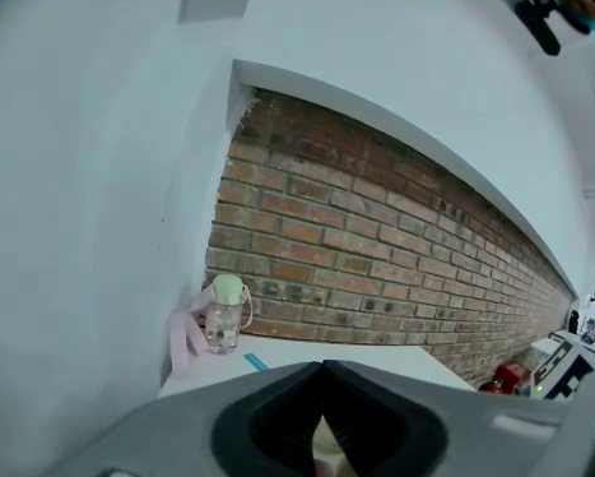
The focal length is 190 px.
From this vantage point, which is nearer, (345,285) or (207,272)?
(207,272)

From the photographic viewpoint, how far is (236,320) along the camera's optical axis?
0.412m

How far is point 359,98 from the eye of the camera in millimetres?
406

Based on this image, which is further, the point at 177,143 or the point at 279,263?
the point at 279,263

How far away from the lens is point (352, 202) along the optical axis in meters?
0.556

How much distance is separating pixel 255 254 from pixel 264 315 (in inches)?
6.99

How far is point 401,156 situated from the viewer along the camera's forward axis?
1.897 ft

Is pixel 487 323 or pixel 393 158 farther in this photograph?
pixel 487 323

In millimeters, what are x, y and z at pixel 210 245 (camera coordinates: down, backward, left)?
(14, -501, 230)

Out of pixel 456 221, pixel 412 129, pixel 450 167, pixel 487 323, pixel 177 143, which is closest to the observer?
pixel 177 143

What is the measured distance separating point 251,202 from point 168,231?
9.13 inches

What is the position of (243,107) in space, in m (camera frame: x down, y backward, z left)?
(-0.362, -0.494, 0.152)

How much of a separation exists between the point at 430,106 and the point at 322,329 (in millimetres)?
738

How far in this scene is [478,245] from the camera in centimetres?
65.5

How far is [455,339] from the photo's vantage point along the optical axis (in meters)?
0.652

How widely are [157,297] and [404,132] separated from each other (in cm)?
70.1

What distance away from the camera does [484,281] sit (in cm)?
67.3

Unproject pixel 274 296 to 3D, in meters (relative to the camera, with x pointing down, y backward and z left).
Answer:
(0.162, -0.527, 0.067)

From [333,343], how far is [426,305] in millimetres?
399

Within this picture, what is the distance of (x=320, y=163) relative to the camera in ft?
1.771

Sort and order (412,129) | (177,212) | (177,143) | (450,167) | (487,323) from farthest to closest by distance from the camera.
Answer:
(487,323)
(450,167)
(412,129)
(177,212)
(177,143)

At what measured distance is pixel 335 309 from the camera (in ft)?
1.819

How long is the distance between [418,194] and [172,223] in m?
0.705
